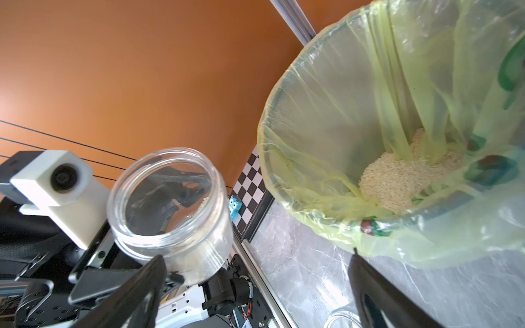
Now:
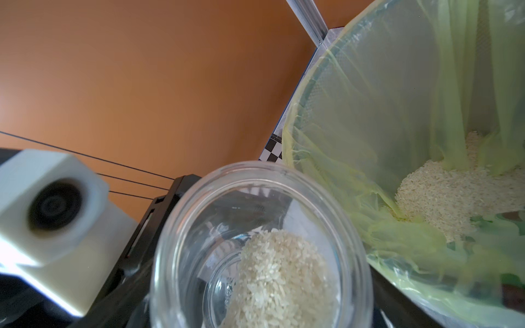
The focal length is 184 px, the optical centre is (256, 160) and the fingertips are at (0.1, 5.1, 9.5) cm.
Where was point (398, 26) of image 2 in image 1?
[342, 48]
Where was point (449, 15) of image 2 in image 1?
[373, 41]
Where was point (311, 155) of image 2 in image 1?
[277, 146]
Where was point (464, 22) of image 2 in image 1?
[384, 46]
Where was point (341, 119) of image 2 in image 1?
[306, 118]
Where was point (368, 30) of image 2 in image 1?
[320, 51]
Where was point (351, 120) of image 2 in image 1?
[314, 120]
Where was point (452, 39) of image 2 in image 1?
[378, 57]
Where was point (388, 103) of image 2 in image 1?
[344, 106]
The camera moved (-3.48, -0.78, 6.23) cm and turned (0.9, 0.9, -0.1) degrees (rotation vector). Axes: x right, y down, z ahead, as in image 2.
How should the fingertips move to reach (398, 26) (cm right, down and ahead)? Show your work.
Match in image 1: (342, 48)
Lens distortion: small
Corrected for the turn = (342, 48) rotated by (-0.9, -0.9, 0.1) degrees = (338, 53)
Shift in x = 338 − 398 = -60 px
Pixels from centre = 338 − 256 = 82 px
Depth = (focal length × move right − pixels from centre × move ahead) / shift = (184 × (-3.48) − 82 × 6.23) / (-60) = (-640.32 − 510.86) / (-60) = -1151.18 / (-60) = 19.2 cm
Right of the camera ≈ 14.8 cm
Down from the camera ≈ -13.0 cm
Offset = (right, down, depth) − fingertips = (14.8, -13.0, 19.2) − (0.1, 5.1, 9.5) = (14.7, -18.1, 9.7) cm
Between the fingers? no
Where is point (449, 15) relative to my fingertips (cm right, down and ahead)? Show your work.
Match in image 1: (373, 41)
Lens distortion: small
Corrected for the turn = (373, 41) rotated by (-0.9, -0.9, 0.1) degrees = (368, 46)
Shift in x = 368 − 449 = -81 px
Pixels from centre = 368 − 256 = 112 px
Depth = (focal length × move right − pixels from centre × move ahead) / shift = (184 × (-3.48) − 112 × 6.23) / (-81) = (-640.32 − 697.76) / (-81) = -1338.08 / (-81) = 16.5 cm
Right of the camera ≈ 17.3 cm
Down from the camera ≈ -12.1 cm
Offset = (right, down, depth) − fingertips = (17.3, -12.1, 16.5) − (0.1, 5.1, 9.5) = (17.2, -17.2, 7.0) cm
Between the fingers? no
